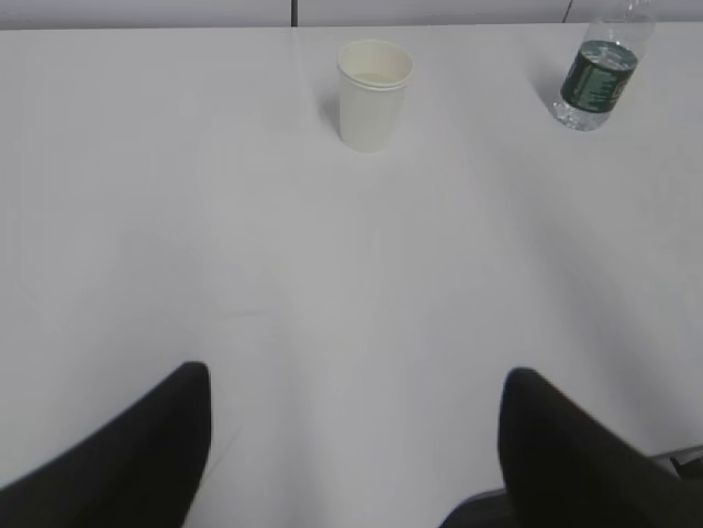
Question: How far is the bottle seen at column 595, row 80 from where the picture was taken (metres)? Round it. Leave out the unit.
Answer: 0.55

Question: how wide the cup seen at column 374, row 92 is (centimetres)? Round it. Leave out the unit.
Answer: 6

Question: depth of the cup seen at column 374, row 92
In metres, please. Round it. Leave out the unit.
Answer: 0.47

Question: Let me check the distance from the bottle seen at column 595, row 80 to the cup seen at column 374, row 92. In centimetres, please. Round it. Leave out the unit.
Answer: 24

